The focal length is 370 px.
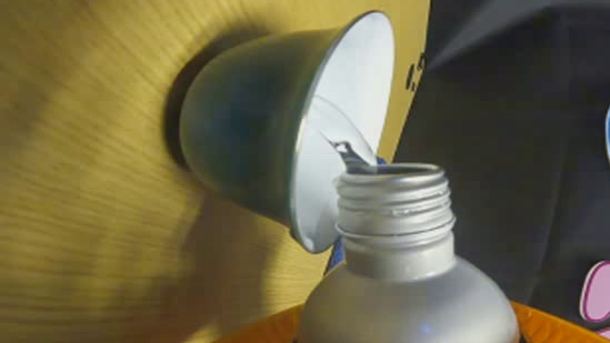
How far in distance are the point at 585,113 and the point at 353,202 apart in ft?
2.103

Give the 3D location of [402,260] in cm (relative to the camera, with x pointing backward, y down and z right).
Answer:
(-8.7, 2.5, 2.4)

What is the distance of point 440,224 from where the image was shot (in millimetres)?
86

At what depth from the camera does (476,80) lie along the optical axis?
0.623 metres

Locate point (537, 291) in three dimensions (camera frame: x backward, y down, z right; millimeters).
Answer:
(-392, 183, 304)

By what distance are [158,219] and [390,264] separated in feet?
0.250

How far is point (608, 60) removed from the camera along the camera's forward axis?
50.5 centimetres

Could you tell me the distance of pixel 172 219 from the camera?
0.397 ft

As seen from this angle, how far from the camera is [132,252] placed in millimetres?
104

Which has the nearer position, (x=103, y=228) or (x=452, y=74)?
(x=103, y=228)

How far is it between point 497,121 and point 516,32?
234mm

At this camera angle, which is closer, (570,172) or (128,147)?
(128,147)

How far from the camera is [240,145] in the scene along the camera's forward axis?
0.088 metres

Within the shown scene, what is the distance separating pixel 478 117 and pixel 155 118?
621 millimetres

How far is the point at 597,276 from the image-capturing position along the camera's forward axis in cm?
35.5

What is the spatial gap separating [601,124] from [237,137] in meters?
0.653

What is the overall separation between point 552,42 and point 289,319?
2.457ft

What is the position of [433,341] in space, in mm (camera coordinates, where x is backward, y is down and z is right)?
(-77, 48, 30)

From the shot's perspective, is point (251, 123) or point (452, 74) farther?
point (452, 74)

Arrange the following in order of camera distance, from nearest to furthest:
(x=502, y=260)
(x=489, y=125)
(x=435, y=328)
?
(x=435, y=328) → (x=502, y=260) → (x=489, y=125)

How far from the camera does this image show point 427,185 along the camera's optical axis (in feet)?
0.275

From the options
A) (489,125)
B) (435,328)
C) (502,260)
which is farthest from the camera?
(489,125)

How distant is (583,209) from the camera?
1.377ft
